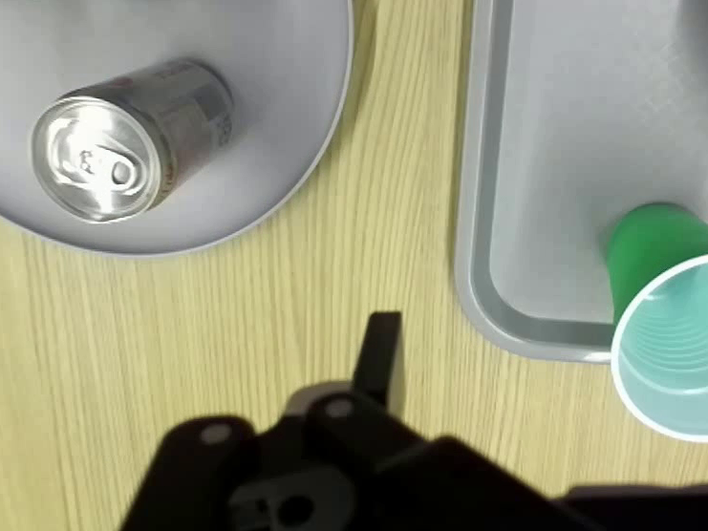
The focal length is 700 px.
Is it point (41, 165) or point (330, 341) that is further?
point (330, 341)

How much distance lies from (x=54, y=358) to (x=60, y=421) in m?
0.048

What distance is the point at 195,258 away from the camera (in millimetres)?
440

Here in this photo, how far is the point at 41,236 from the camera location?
1.414ft

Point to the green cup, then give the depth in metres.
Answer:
(654,251), 0.305 metres

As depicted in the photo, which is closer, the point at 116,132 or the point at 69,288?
the point at 116,132

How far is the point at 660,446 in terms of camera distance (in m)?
0.437

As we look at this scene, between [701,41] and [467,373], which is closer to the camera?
[701,41]

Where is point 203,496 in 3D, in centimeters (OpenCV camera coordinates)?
(-1.9, 3.0, 9.6)

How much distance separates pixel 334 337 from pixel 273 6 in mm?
197

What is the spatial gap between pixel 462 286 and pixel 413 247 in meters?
0.039

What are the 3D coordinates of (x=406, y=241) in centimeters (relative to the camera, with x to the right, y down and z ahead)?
(3.2, -1.4, 41.4)

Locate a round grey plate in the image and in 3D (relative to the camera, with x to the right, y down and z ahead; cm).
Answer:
[273, 159], at (-4.4, -6.0, 40.0)

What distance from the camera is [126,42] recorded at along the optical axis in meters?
0.393

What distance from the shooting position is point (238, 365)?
18.30 inches

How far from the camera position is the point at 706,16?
336 millimetres

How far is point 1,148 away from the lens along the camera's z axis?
1.399ft

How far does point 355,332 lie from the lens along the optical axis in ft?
1.450

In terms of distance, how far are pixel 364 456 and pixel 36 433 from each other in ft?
1.544
